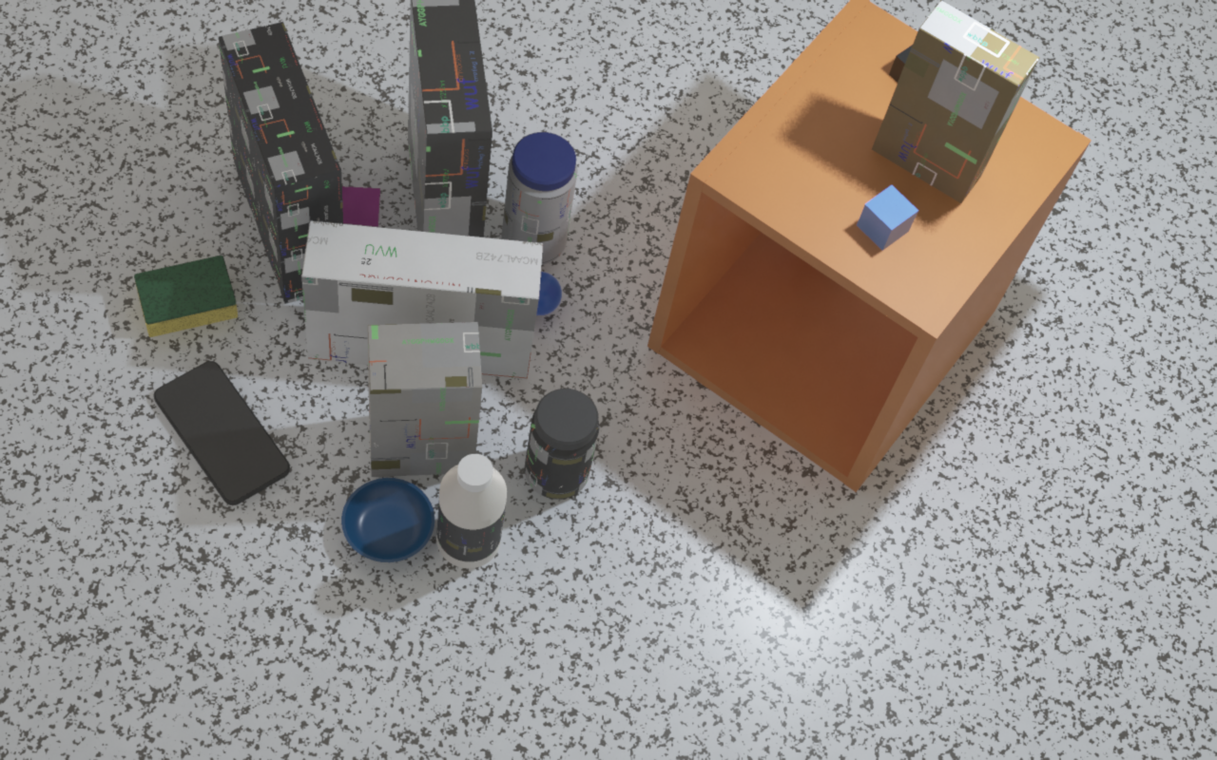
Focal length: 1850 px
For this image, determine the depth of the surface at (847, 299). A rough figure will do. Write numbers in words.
six feet
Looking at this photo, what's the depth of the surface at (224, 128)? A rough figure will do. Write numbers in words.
six feet
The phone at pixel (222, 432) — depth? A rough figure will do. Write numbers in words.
six feet
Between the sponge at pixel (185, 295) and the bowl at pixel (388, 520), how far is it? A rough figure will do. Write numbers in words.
one foot
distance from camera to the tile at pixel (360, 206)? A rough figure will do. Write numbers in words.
six feet
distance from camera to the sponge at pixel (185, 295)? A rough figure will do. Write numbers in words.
six feet
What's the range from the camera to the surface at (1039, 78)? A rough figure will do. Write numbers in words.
seven feet
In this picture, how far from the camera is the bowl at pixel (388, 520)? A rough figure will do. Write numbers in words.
six feet
